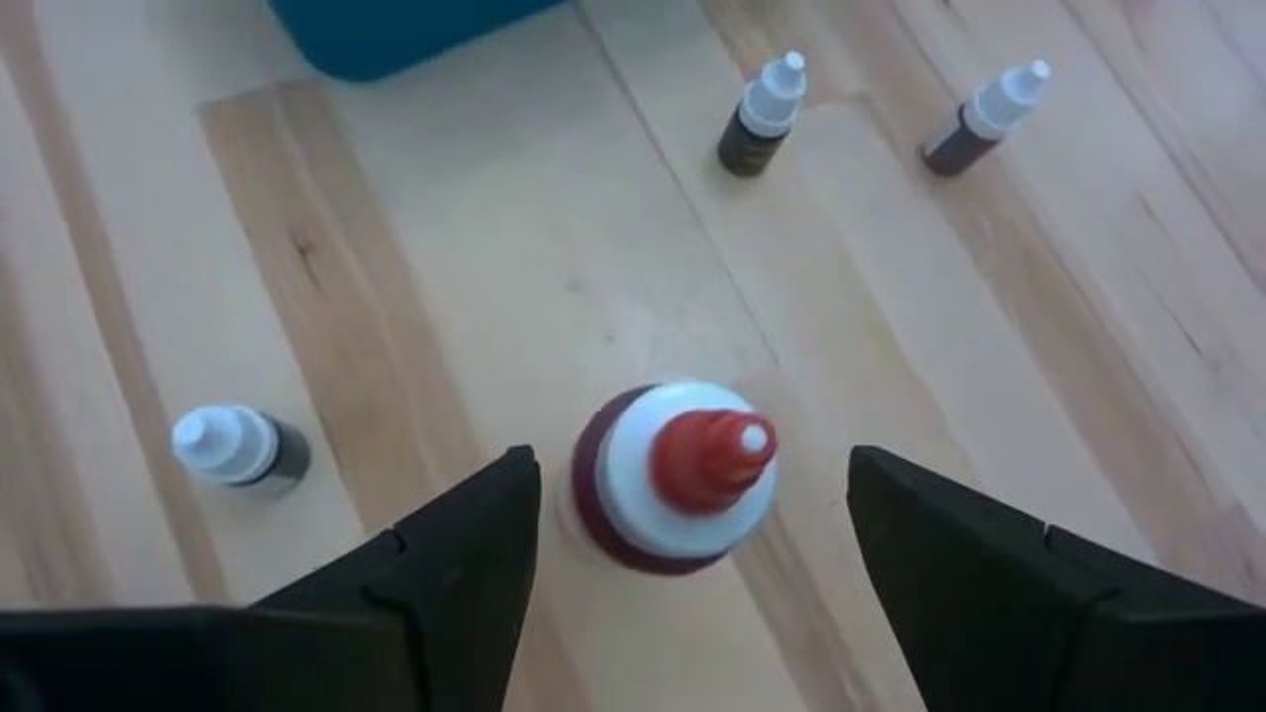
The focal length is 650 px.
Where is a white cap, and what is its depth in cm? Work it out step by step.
Position in the image: (776, 91)
Edge pixels: (757, 135), (791, 52)
Span in the image = sqrt((791 - 757)^2 + (135 - 52)^2) = 90 px
True span ≈ 2.6 cm
Distance = focal length * true span / span in the image = 650 * 2.6 / 90 = 18.8 cm
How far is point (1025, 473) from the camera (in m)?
0.21
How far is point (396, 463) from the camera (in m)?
0.18
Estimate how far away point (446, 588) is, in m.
0.07
